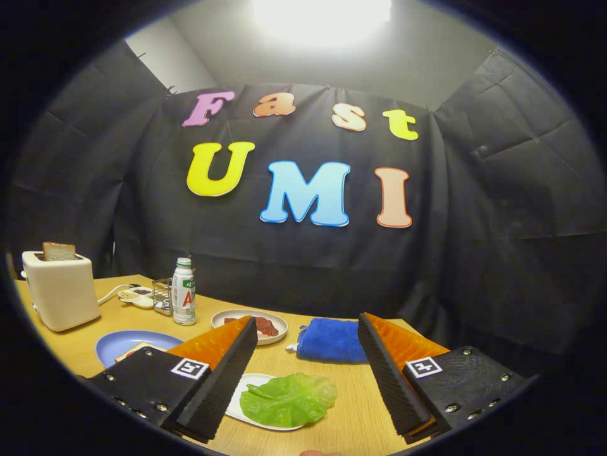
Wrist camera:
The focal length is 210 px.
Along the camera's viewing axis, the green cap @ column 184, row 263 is 46 centimetres out.
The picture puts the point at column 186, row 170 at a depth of 88 centimetres.
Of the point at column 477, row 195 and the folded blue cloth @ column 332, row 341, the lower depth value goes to the folded blue cloth @ column 332, row 341.
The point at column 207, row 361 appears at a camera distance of 7 centimetres.
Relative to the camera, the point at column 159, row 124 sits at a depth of 93 centimetres.
